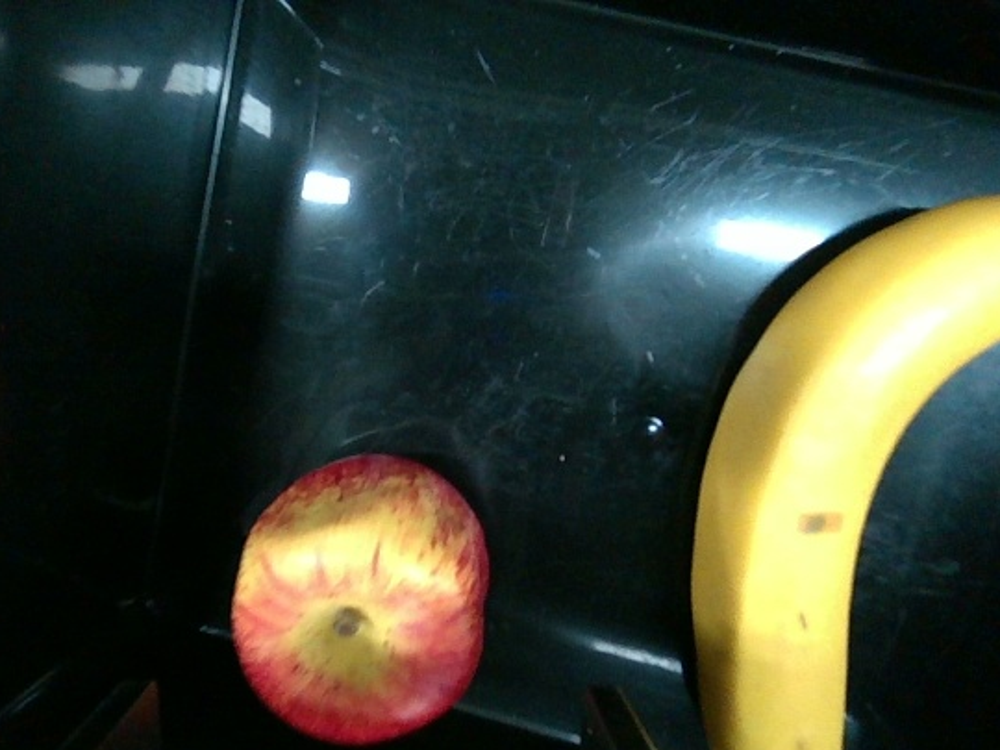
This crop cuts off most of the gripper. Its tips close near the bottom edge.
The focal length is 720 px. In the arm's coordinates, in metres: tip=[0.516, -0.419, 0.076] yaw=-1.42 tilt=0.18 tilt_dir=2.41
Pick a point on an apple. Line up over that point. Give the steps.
Apple: pixel (360, 597)
Spot straight below the gripper: (378, 699)
Offset right in the image ≈ -0.004 m
Offset up in the image ≈ 0.027 m
Image right, in the arm's axes = (cos(yaw), sin(yaw)) = (cos(-1.42), sin(-1.42)) = (0.150, -0.989)
Image up, in the arm's axes = (-sin(yaw), cos(yaw)) = (0.989, 0.150)
Move = offset right * image right + offset up * image up = -0.004 * (0.150, -0.989) + 0.027 * (0.989, 0.150) = (0.026, 0.008) m
Target = tip + move = (0.516, -0.419) + (0.026, 0.008) = (0.542, -0.411) m
Length of the move = sqrt(0.026^2 + 0.008^2) = 0.027 m
Lined up already (within 0.02 m)? 0.027 >= 0.02, so no
